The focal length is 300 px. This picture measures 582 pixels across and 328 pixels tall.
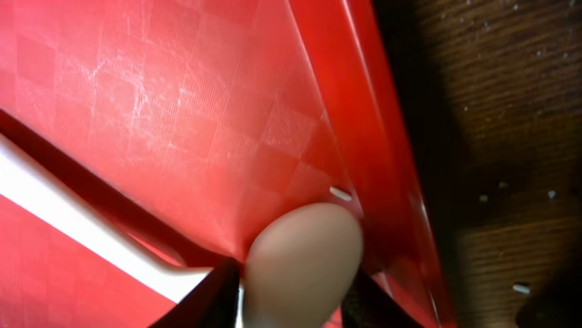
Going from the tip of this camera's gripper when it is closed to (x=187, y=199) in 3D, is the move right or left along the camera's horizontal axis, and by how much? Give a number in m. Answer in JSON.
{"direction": "left", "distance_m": 0.032}

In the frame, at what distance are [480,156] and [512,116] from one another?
0.039 ft

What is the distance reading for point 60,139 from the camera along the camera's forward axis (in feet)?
0.31

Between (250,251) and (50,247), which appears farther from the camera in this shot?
(50,247)

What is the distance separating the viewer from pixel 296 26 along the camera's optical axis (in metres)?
0.07

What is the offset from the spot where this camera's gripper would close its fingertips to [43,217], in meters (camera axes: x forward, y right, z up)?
(0.004, -0.082, 0.017)

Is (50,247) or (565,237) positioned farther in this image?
(50,247)

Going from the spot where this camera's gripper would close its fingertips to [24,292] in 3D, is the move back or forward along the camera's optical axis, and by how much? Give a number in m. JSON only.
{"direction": "forward", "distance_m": 0.037}

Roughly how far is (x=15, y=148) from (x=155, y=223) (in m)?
0.05

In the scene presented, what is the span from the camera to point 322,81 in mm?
71

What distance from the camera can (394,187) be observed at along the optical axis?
7.0 centimetres

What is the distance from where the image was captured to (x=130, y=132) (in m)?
0.09

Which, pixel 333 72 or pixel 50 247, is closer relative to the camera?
pixel 333 72

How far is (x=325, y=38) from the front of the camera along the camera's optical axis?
0.06 metres

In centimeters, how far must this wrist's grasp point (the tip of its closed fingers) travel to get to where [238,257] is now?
1.7

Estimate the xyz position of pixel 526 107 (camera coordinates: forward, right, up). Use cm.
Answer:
(7.0, 5.7, 1.3)

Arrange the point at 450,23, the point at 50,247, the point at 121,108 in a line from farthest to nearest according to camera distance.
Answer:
the point at 50,247
the point at 121,108
the point at 450,23

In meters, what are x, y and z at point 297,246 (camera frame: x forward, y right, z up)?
(0.079, 0.003, -0.022)

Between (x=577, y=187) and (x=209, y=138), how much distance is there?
99 mm

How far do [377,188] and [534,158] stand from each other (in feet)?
0.13

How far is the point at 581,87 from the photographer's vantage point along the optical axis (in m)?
0.07

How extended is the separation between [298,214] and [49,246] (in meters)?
0.10

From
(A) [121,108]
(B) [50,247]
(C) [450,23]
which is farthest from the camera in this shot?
(B) [50,247]

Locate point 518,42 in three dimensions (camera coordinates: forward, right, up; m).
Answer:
(0.064, 0.051, 0.026)

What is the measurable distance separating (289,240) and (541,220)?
0.07 metres

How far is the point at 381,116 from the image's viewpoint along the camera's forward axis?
6.2cm

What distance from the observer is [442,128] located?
7.6 centimetres
